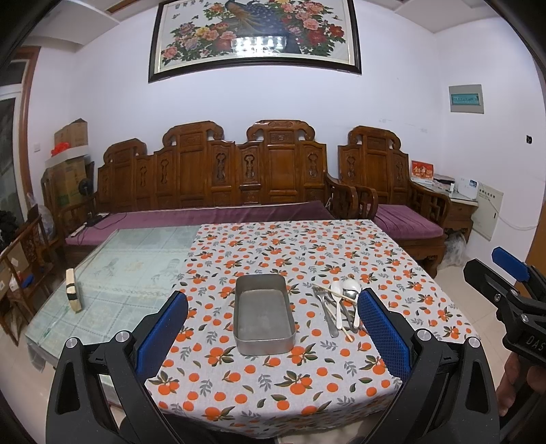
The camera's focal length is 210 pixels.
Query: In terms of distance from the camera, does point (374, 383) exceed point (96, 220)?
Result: no
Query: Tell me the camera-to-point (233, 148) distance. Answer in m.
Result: 1.49 meters
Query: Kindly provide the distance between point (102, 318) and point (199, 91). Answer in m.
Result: 1.65 meters
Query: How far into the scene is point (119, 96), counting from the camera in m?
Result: 1.23 meters
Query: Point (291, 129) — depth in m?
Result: 1.46 meters
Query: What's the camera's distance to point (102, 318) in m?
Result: 0.40 meters
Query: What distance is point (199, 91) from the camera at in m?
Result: 1.33 meters
